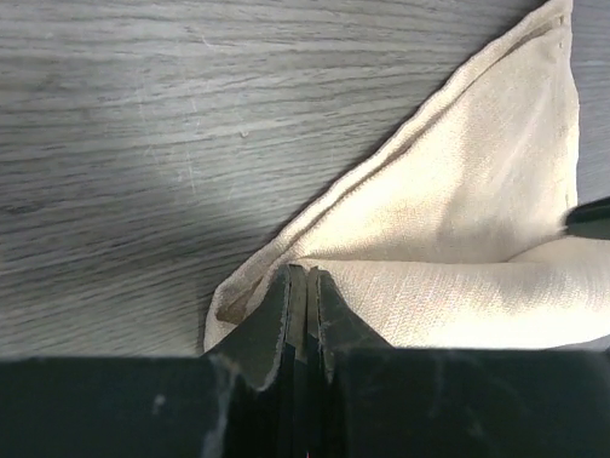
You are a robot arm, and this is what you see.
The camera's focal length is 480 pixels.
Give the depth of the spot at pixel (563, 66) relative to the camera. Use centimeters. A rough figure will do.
Roughly 22 centimeters.
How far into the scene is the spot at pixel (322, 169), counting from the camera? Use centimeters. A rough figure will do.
15 centimeters or so.
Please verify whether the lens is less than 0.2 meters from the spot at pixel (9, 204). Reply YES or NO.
YES
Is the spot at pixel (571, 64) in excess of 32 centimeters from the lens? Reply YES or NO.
NO
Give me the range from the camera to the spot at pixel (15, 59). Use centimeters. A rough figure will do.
9 centimeters, roughly.
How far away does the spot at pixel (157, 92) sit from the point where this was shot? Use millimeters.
Somewhere near 111 millimeters.
